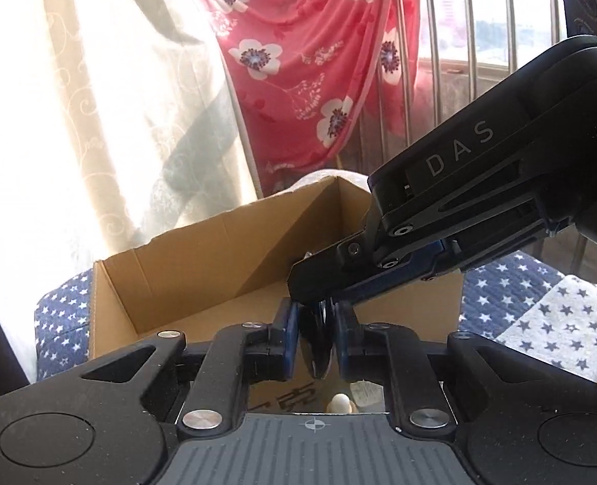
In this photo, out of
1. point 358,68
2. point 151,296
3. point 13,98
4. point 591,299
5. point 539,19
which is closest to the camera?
point 591,299

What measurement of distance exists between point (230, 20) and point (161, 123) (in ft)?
2.292

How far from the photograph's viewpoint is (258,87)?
4.908ft

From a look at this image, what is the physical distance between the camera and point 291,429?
6.3cm

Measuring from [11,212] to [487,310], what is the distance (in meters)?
0.738

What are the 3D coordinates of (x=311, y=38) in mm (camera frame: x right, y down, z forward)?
(43, -788, 1358)

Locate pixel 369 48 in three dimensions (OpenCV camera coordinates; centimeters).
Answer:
(25.1, -70.0, 126.5)

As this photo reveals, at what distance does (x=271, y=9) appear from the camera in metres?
1.469

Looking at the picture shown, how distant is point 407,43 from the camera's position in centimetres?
122.1

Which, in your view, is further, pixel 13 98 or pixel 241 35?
pixel 241 35

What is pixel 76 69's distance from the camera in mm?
808

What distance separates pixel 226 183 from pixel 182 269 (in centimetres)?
94.0

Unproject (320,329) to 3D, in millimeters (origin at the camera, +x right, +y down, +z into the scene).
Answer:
(8, 32, 140)

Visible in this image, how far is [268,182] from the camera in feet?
5.313

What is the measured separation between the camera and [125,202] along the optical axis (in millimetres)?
1049

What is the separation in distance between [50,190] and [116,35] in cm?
58.9

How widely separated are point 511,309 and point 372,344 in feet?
1.042

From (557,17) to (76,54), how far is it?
4.120ft

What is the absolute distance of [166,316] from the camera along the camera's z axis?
44.6 centimetres

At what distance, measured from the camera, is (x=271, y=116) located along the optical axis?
152.1cm

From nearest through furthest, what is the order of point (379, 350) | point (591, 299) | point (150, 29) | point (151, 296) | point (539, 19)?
point (379, 350), point (591, 299), point (151, 296), point (539, 19), point (150, 29)

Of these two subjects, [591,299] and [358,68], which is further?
[358,68]
